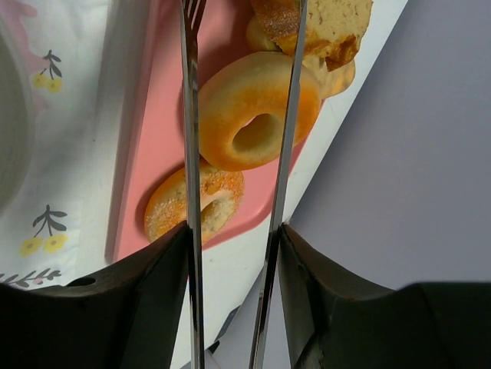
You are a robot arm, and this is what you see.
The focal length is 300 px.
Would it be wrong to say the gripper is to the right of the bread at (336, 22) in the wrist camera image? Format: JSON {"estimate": "yes"}
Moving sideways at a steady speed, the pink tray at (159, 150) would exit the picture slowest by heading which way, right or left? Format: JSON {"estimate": "right"}
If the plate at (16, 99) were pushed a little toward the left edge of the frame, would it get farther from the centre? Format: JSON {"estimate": "yes"}
